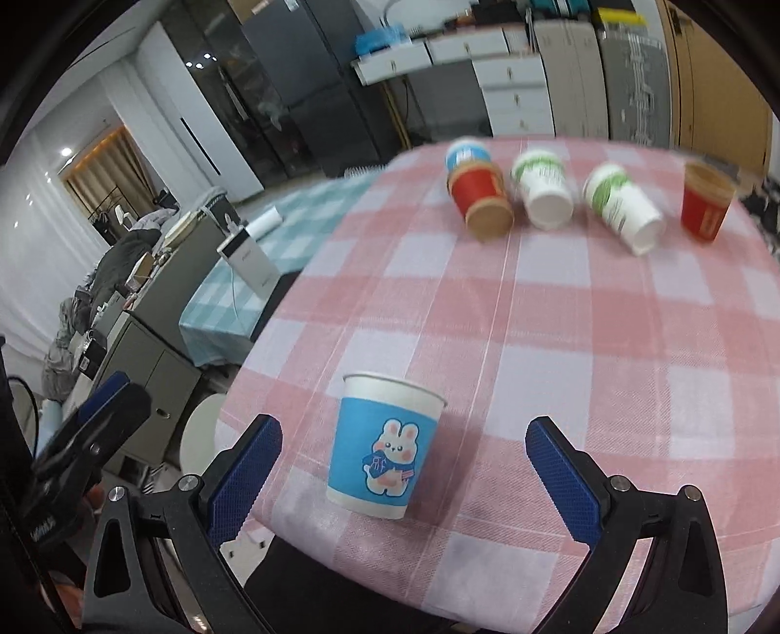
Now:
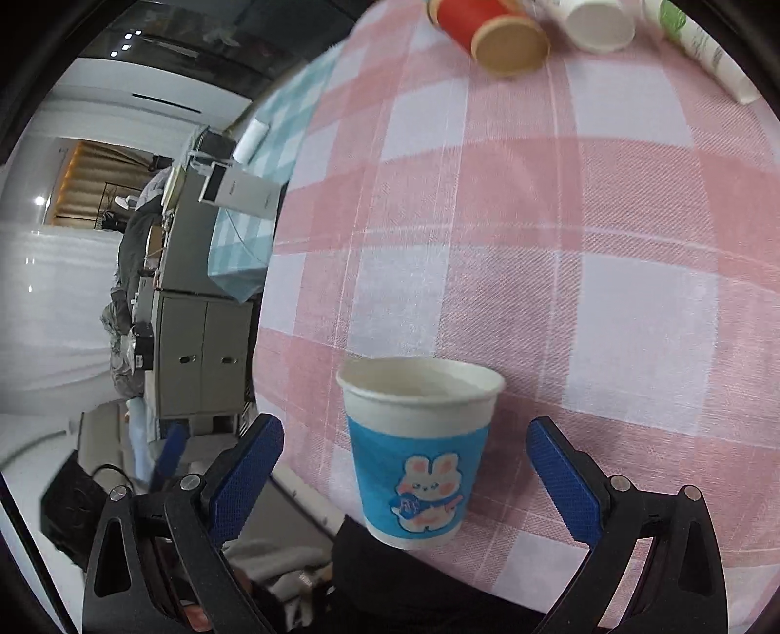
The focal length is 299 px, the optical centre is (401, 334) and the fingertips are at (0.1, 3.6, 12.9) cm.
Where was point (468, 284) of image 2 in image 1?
[427, 357]
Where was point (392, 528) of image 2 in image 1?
[357, 489]
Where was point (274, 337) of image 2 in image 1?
[257, 379]
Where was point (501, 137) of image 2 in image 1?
[467, 276]
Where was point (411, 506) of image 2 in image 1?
[379, 464]
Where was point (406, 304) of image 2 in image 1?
[381, 366]
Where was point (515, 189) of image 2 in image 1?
[468, 308]
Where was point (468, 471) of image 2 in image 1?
[420, 450]
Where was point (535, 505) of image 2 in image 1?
[463, 508]
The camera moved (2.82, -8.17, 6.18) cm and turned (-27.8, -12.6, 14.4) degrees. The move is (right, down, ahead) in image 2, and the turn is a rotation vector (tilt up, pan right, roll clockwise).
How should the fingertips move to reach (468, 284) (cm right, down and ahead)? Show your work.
In image 1: (427, 357)
Lens distortion: small
Without the rotation = (427, 357) rotated by (27.8, 12.6, -14.4) degrees = (488, 185)
Parallax in y = 185 - 284 = -99 px
Pixels from centre = 185 - 334 = -149 px
Depth = (focal length · move down - pixels from centre · move ahead) / parallax = (299 · (-8.17) - (-149) · 6.18) / (-99) = (-2442.83 - (-920.82)) / (-99) = -1522.01 / (-99) = 15.4 cm
Right of the camera = (x - centre x) · depth / focal length = (468 - 401) · 15.4 / 299 = 3.5 cm
Down from the camera = (y - centre y) · depth / focal length = (284 - 334) · 15.4 / 299 = -2.6 cm
From the fingertips = (right, down, depth) - fingertips = (3.5, -2.6, 15.4) - (0.1, 3.6, 12.9) = (3.4, -6.2, 2.5) cm
Would the fingertips close on that exact spot? no
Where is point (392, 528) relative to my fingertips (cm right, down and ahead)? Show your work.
In image 1: (357, 489)
Lens distortion: large, but it has little effect on this depth
Without the rotation = (357, 489) rotated by (27.8, 12.6, -14.4) degrees = (443, 330)
Parallax in y = 330 - 528 = -198 px
Pixels from centre = 330 - 334 = -4 px
Depth = (focal length · move down - pixels from centre · move ahead) / parallax = (299 · (-8.17) - (-4) · 6.18) / (-198) = (-2442.83 - (-24.72)) / (-198) = -2418.11 / (-198) = 12.2 cm
Right of the camera ≈ -0.5 cm
Down from the camera ≈ 9.4 cm
From the fingertips = (right, down, depth) - fingertips = (-0.5, 9.4, 12.2) - (0.1, 3.6, 12.9) = (-0.6, 5.8, -0.7) cm
Would the fingertips close on that exact spot? no
